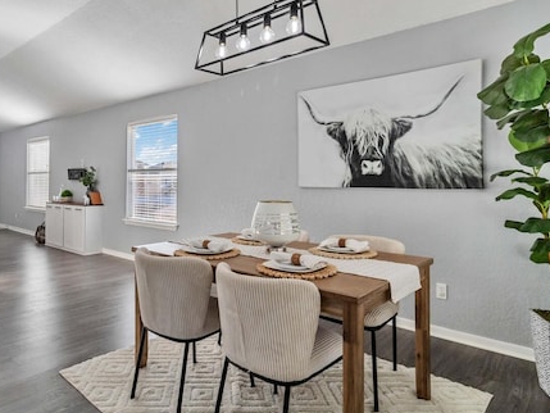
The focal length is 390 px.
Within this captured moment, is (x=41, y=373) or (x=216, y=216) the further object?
(x=216, y=216)

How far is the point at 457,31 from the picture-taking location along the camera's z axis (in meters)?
3.06

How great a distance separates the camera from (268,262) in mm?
2010

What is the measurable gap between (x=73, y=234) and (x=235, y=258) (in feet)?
16.8

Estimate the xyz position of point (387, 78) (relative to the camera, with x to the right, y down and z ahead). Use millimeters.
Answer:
(929, -1074, 3358)

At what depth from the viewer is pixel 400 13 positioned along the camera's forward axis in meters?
3.13

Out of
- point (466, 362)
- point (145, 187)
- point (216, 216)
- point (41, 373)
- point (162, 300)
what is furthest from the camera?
point (145, 187)

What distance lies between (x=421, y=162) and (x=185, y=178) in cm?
297

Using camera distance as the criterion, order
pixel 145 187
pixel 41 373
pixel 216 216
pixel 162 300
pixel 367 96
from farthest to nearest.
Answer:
1. pixel 145 187
2. pixel 216 216
3. pixel 367 96
4. pixel 41 373
5. pixel 162 300

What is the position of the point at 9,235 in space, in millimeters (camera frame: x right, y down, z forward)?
(-5804, 635, 7940)

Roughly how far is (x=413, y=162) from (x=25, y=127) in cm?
830

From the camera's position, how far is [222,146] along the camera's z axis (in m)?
4.60

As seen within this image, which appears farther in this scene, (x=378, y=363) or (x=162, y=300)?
(x=378, y=363)

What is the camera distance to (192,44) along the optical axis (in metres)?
4.05

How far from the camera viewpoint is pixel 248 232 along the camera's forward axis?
9.11 ft

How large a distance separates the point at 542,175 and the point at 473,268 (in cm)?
80

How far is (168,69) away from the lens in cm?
459

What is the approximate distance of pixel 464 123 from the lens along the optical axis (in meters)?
3.05

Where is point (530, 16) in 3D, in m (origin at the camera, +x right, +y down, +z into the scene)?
(1.72, -1.30, 2.83)

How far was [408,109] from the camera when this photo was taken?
10.7 ft

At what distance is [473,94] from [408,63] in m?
0.57

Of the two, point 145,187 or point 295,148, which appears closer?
point 295,148

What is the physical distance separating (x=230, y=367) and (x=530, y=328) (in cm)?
206
